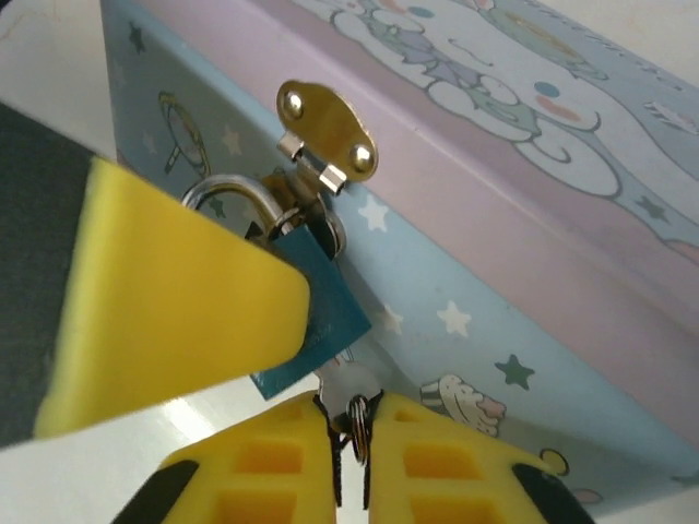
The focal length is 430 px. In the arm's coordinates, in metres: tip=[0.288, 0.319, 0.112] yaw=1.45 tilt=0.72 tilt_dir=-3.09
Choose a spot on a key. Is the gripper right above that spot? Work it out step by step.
Key: pixel (350, 390)
Going straight down, the gripper lands at: (384, 391)
Error right in the picture: about 0.000 m
Error up in the picture: about 0.005 m
Picture right, in the arm's axes = (cos(yaw), sin(yaw)) = (cos(1.45), sin(1.45)) = (0.121, 0.993)
Picture up, in the arm's axes = (-sin(yaw), cos(yaw)) = (-0.993, 0.121)
Move = error right * picture right + error up * picture up = 0.000 * (0.121, 0.993) + 0.005 * (-0.993, 0.121) = (-0.005, 0.001) m
Goal = tip + move = (0.288, 0.319) + (-0.005, 0.001) = (0.283, 0.320) m
Length of the move = sqrt((-0.005)^2 + 0.001^2) = 0.005 m
Lined up (within 0.02 m)? 0.005 < 0.02, so yes
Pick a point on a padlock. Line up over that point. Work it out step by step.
Padlock: pixel (319, 311)
Going straight down, the gripper lands at: (384, 391)
Error right in the picture: about -0.005 m
Error up in the picture: about 0.021 m
Picture right, in the arm's axes = (cos(yaw), sin(yaw)) = (cos(1.45), sin(1.45)) = (0.121, 0.993)
Picture up, in the arm's axes = (-sin(yaw), cos(yaw)) = (-0.993, 0.121)
Move = error right * picture right + error up * picture up = -0.005 * (0.121, 0.993) + 0.021 * (-0.993, 0.121) = (-0.021, -0.002) m
Goal = tip + move = (0.288, 0.319) + (-0.021, -0.002) = (0.267, 0.317) m
Length of the move = sqrt((-0.021)^2 + (-0.002)^2) = 0.021 m
Already lined up (within 0.02 m)? 0.021 >= 0.02, so no
